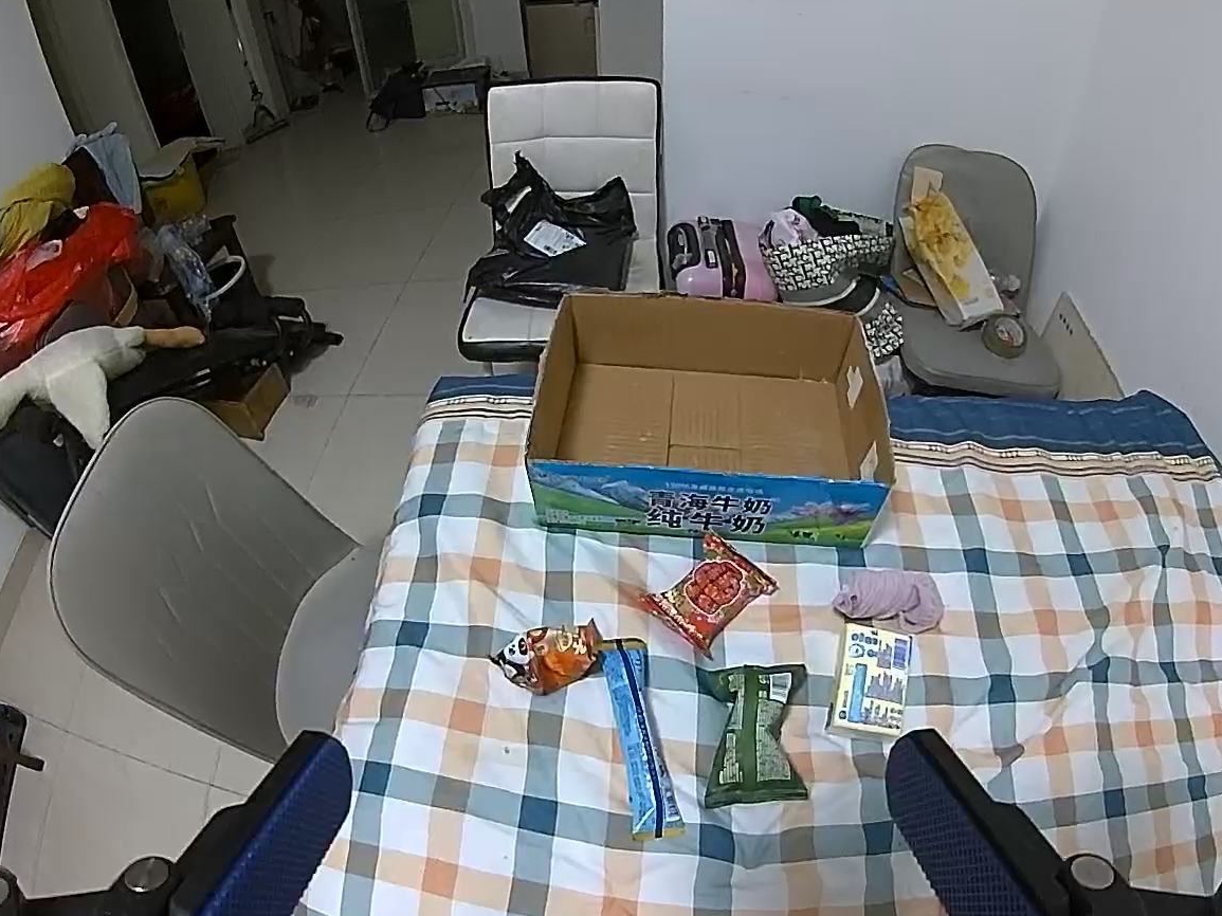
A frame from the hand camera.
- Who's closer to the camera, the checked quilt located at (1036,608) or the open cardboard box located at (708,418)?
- the checked quilt
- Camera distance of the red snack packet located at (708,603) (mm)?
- around 585 mm
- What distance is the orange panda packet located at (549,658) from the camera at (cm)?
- around 53.7 cm
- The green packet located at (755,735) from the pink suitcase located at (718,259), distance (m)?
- around 1.137 m
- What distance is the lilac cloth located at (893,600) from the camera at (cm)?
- around 58.5 cm
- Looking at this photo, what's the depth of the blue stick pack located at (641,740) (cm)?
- around 50.2 cm
